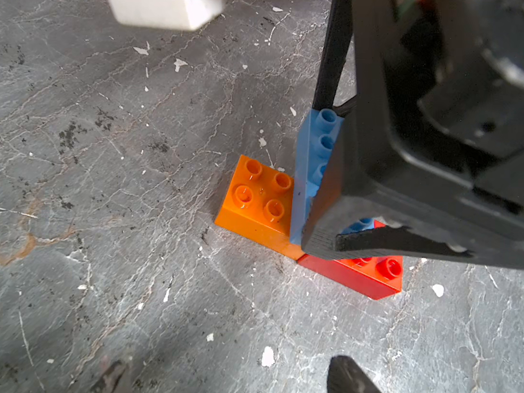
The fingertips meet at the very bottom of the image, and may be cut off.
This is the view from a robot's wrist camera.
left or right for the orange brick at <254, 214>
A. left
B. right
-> B. right
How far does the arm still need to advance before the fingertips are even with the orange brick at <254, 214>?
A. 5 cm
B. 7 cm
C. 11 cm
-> B. 7 cm
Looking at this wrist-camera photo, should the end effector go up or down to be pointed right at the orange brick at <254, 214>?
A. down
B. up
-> B. up
